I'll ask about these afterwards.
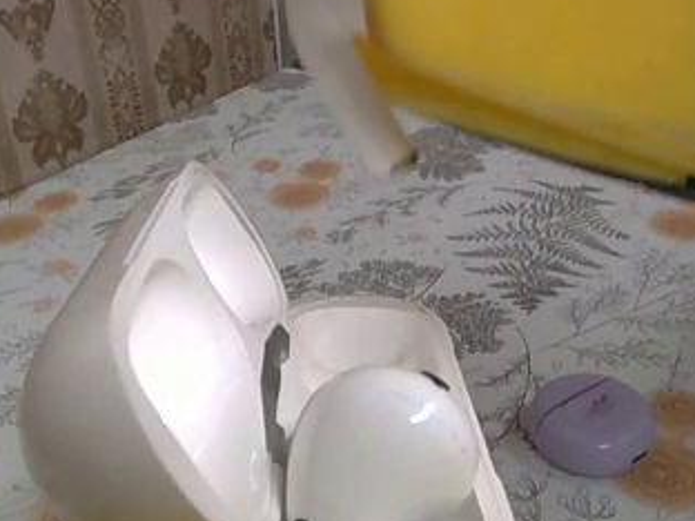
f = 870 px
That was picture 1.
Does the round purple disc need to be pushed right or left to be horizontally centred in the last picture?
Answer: left
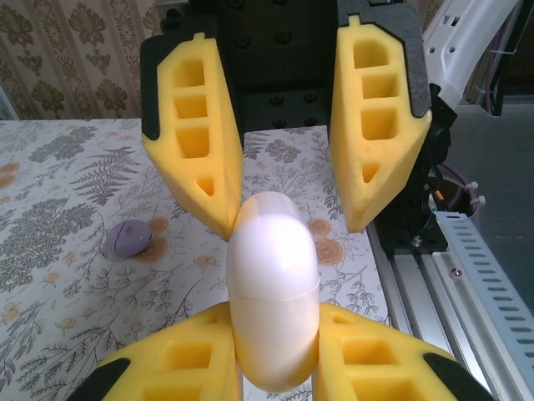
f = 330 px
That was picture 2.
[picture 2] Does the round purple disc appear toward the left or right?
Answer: left
